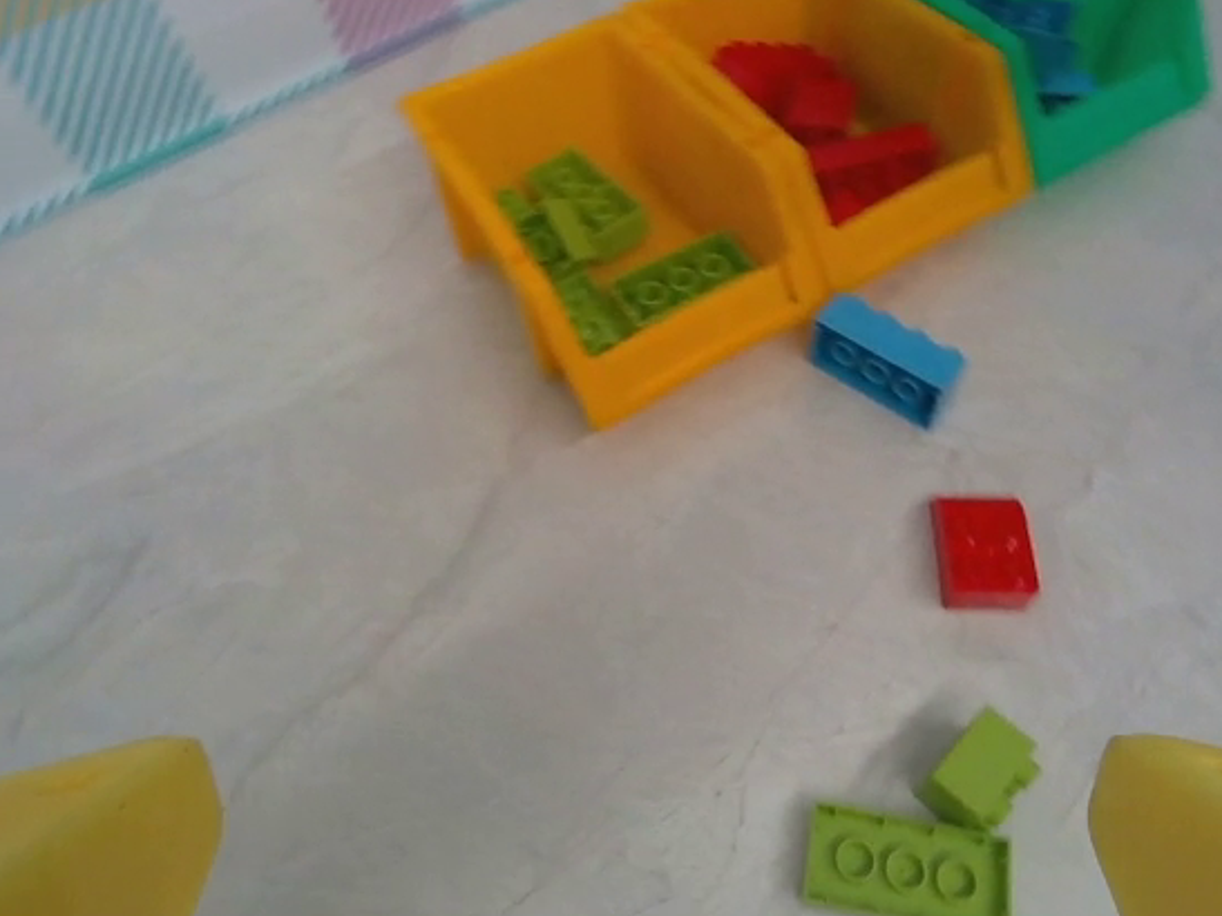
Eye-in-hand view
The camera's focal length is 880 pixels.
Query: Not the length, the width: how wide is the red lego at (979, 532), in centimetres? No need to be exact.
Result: 4
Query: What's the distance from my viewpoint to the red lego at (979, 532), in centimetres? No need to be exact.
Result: 33
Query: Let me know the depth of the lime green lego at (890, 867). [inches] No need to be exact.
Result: 11
